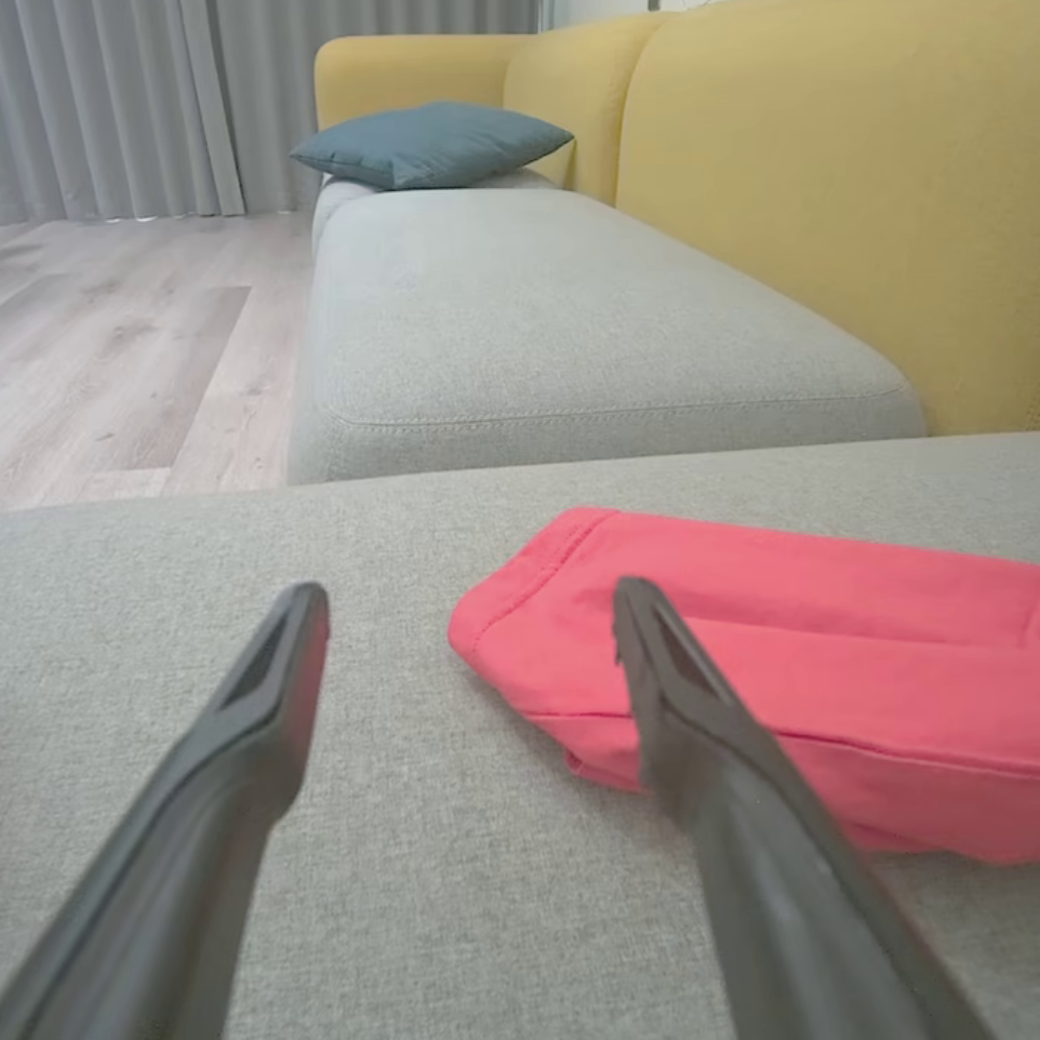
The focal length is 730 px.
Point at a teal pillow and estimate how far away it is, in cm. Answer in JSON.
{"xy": [449, 142], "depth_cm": 152.4}
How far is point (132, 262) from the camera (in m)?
2.57
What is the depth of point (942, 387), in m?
0.67
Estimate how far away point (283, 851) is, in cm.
20.6
